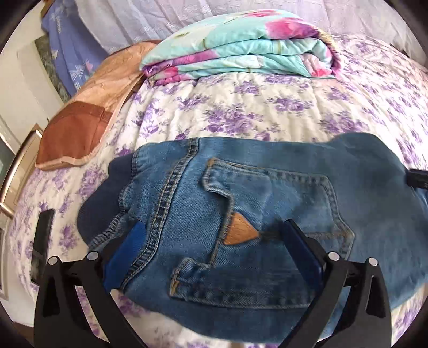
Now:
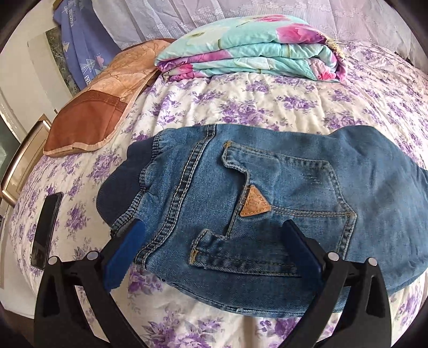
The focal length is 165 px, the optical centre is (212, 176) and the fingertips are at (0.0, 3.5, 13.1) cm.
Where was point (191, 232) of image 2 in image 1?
[172, 261]
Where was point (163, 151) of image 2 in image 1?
[141, 170]
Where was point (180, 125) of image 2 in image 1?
[163, 137]
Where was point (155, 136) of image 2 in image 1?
[135, 152]
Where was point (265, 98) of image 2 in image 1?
[254, 100]
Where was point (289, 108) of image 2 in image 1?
[281, 111]
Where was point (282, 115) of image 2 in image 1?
[273, 119]
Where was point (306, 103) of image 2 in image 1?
[300, 104]
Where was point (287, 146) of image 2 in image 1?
[279, 159]
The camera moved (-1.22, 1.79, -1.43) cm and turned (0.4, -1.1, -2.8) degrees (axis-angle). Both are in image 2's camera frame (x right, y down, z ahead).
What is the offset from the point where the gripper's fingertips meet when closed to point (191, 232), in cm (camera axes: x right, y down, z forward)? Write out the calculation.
Same point in image 1: (172, 261)
Lens distortion: too large to triangulate
Estimated depth ≈ 10.5 cm
Right of the camera ≈ -1.4 cm
Down from the camera ≈ 3.8 cm
Offset = (right, down, depth) − fingertips = (-1.4, 3.8, 10.5) − (0.0, 3.5, 13.1) = (-1.4, 0.3, -2.6) cm
Between the fingers? maybe
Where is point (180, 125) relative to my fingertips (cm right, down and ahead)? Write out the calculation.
Same point in image 1: (163, 137)
Lens distortion: small
Corrected for the turn = (163, 137) rotated by (-0.4, 1.1, 2.8) degrees = (168, 136)
Shift in x = 168 − 180 = -12 px
Pixels from centre = 168 − 212 = -44 px
Depth = (focal length × move right − pixels from centre × move ahead) / shift = (165 × (-1.22) − (-44) × (-1.43)) / (-12) = (-201.3 − 62.92) / (-12) = -264.22 / (-12) = 22.0 cm
Right of the camera ≈ -4.5 cm
Down from the camera ≈ -7.0 cm
Offset = (right, down, depth) − fingertips = (-4.5, -7.0, 22.0) − (0.0, 3.5, 13.1) = (-4.5, -10.5, 8.9) cm
Between the fingers? no
